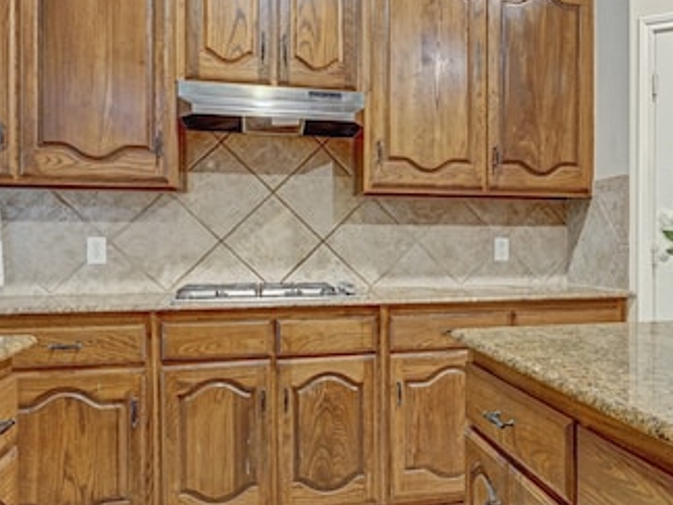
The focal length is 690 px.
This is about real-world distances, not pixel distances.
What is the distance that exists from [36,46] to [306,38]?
1.00 meters

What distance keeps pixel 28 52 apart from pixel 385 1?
140 cm

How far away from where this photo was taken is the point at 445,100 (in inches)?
120

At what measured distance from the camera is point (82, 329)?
2638 millimetres

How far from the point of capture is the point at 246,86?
2.88 meters

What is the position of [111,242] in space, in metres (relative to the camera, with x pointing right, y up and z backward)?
(-0.95, 0.05, -3.21)

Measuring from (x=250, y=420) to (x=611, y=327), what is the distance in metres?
1.53

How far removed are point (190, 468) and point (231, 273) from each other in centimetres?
92

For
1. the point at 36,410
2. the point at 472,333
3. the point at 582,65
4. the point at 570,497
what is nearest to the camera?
the point at 570,497

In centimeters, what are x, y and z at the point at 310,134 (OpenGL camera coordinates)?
(-10, 53, -314)

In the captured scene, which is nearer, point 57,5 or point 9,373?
point 9,373

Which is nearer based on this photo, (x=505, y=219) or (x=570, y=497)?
(x=570, y=497)

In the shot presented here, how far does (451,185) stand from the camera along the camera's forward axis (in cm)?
308

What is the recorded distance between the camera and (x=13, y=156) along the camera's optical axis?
2.86 m

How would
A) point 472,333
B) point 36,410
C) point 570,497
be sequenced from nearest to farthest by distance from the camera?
1. point 570,497
2. point 472,333
3. point 36,410

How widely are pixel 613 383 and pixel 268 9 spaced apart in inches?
93.5

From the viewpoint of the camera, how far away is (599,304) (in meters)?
2.86

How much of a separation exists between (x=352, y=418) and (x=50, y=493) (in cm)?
107

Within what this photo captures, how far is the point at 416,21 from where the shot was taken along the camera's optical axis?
3.03 m

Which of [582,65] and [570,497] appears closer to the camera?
[570,497]

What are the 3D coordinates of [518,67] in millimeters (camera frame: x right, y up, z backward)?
(850, 864, -3103)

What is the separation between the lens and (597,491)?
999 millimetres

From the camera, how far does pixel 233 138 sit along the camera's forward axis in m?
3.26
